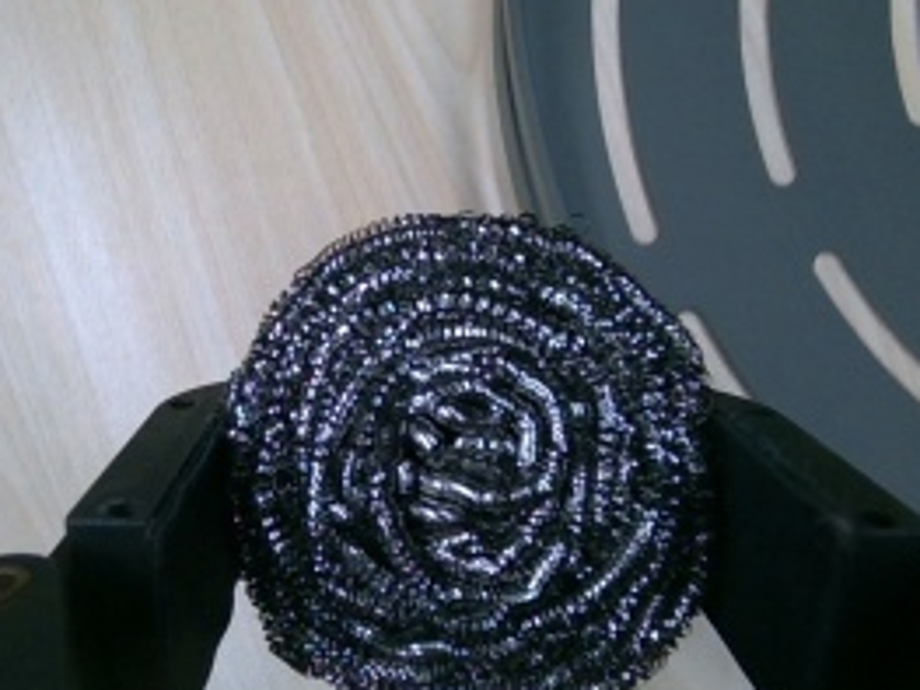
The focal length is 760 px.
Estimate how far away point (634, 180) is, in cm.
20.8
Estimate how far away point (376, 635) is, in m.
0.076
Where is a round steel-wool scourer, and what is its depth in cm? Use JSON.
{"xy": [470, 397], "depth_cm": 7.5}
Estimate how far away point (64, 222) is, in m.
0.216
